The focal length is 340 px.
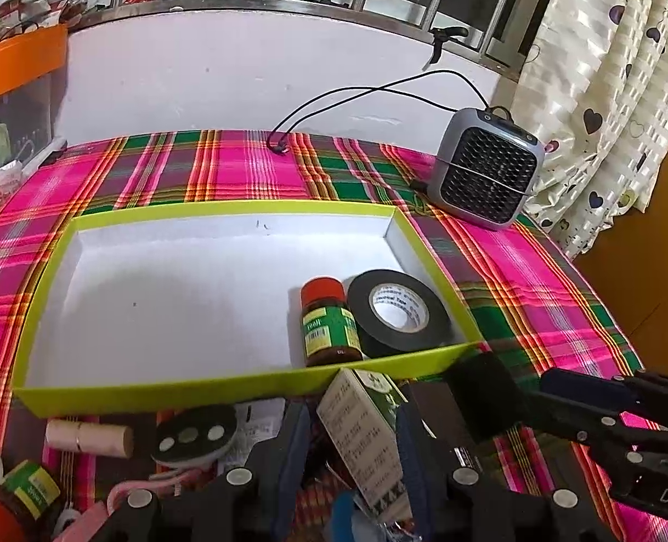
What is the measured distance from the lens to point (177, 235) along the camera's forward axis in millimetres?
249

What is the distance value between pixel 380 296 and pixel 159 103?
1.764ft

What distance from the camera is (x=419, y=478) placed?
0.074 meters

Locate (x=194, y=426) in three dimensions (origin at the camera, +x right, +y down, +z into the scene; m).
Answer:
(-0.068, 0.071, 0.138)

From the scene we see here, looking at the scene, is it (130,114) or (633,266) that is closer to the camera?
(130,114)

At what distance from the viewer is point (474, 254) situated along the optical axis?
1.091ft

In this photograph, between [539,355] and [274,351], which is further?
[539,355]

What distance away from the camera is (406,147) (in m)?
0.678

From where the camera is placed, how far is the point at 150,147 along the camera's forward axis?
0.392 m

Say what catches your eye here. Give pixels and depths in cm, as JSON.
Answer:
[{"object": "green-and-white carton", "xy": [366, 438], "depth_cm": 12.7}, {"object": "black tape roll", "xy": [399, 315], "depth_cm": 22.4}, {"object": "grey fan", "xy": [487, 181], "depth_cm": 34.7}, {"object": "pink tube", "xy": [89, 438], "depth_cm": 11.8}, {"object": "grey remote", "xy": [193, 435], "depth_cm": 13.2}, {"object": "red-capped brown bottle", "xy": [328, 323], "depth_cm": 17.8}]

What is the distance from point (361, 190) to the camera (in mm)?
382

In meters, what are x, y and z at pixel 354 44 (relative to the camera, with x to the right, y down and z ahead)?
(0.028, -0.416, 0.510)

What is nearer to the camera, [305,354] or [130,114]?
[305,354]

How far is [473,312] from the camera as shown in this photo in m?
0.265

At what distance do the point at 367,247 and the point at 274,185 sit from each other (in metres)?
0.132

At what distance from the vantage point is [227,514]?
0.057 meters

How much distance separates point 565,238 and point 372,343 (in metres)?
0.972

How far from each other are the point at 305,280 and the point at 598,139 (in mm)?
768
